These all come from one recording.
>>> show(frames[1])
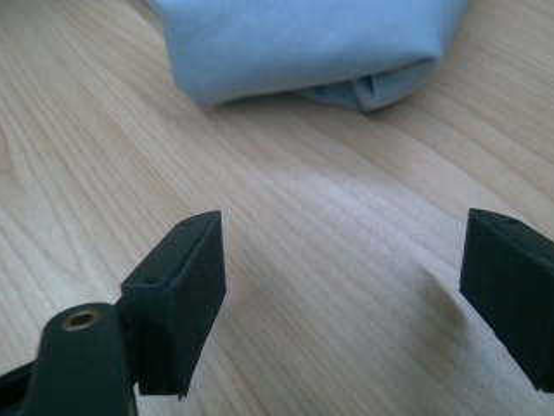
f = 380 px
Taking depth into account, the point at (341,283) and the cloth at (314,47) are 70 mm apart.
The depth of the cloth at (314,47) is 111 mm.
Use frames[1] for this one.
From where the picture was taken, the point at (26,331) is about 110 mm away.
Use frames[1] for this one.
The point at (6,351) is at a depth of 108 mm.
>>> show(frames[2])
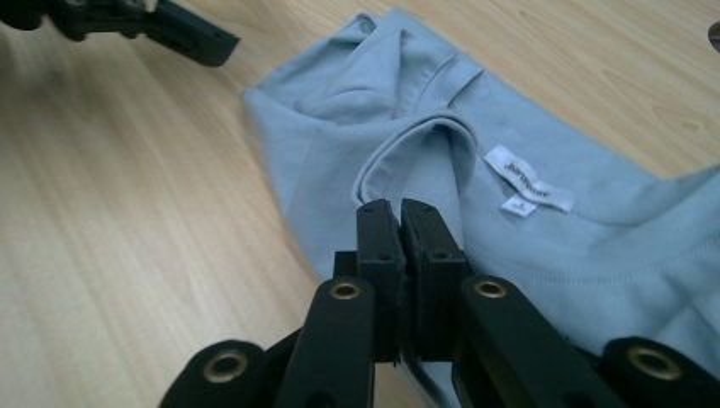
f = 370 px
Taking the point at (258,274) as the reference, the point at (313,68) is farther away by 57 mm.
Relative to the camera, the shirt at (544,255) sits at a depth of 187 mm.
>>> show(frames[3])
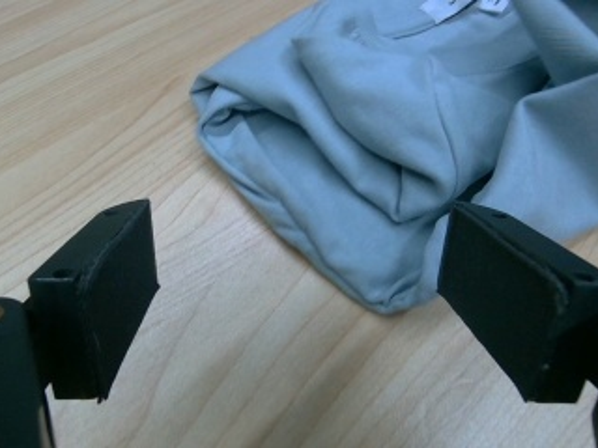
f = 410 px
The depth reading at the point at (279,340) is 132 mm.
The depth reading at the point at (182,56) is 201 mm.
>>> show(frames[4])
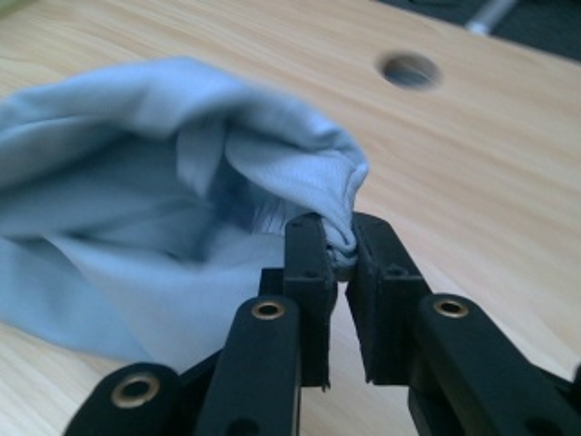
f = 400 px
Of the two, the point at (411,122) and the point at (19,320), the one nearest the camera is the point at (19,320).
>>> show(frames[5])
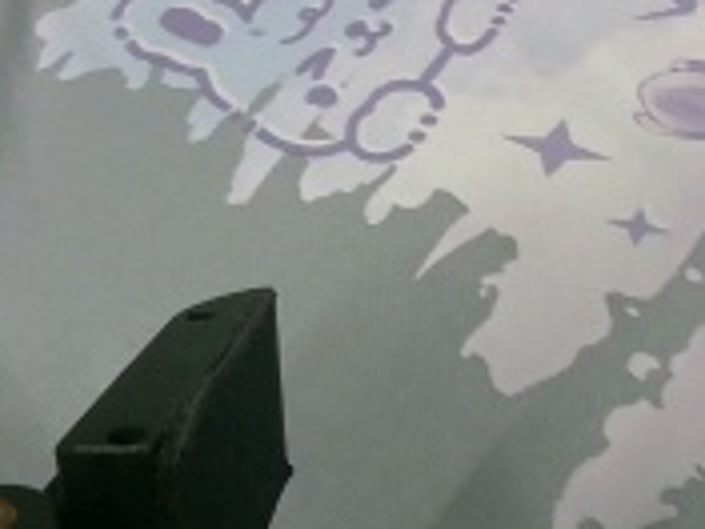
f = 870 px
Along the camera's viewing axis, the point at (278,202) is 163 mm out.
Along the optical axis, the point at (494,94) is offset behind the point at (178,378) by 86 mm.
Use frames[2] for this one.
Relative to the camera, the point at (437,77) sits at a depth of 219 mm.
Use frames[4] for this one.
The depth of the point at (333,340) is 197 mm.
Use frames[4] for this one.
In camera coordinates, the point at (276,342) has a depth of 61 mm.
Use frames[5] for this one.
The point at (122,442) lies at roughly 75 mm from the camera.
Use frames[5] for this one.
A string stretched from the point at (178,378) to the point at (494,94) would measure 106 mm.
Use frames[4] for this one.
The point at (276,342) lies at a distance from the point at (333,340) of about 144 mm.
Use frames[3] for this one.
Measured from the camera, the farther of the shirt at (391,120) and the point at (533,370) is the shirt at (391,120).
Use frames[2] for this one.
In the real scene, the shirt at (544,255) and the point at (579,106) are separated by 115 mm, point to point.
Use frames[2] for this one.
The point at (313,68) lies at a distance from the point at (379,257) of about 200 mm.
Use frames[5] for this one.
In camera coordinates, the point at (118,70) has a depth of 185 mm.
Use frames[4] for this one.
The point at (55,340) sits 198 mm from the camera.
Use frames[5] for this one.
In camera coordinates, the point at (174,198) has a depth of 166 mm.
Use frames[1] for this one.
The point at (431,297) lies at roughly 105 mm from the camera.
